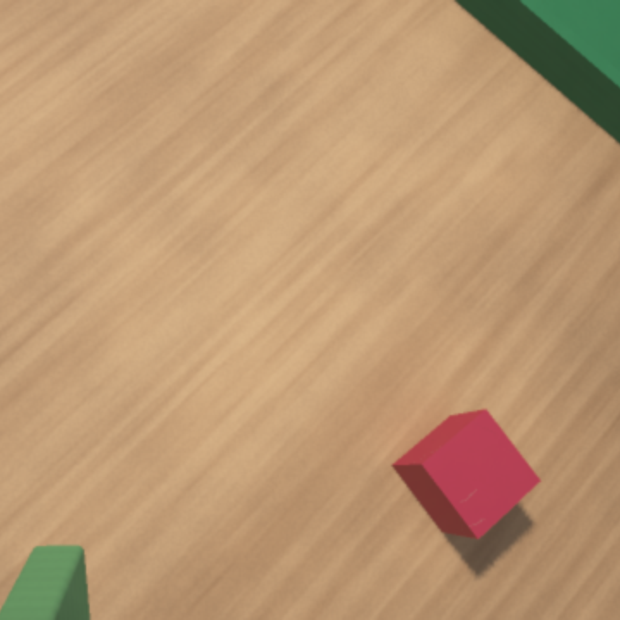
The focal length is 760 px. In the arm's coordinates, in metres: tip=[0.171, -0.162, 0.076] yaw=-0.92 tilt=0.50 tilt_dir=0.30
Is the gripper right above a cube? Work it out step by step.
Cube: at (465, 474)
Going straight down, the gripper lands at: (286, 551)
Error right in the picture ≈ 0.037 m
Error up in the picture ≈ 0.017 m
Picture right, in the arm's axes = (cos(yaw), sin(yaw)) = (cos(-0.92), sin(-0.92)) = (0.606, -0.796)
Picture up, in the arm's axes = (-sin(yaw), cos(yaw)) = (0.796, 0.606)
Move = error right × picture right + error up × picture up = 0.037 × (0.606, -0.796) + 0.017 × (0.796, 0.606) = (0.036, -0.019) m
New position = tip + move = (0.171, -0.162) + (0.036, -0.019) = (0.207, -0.181) m
Distance to move = √(0.036² + (-0.019)²) = 0.041 m
Lined up (within 0.02 m)? 0.041 ≥ 0.02, so no
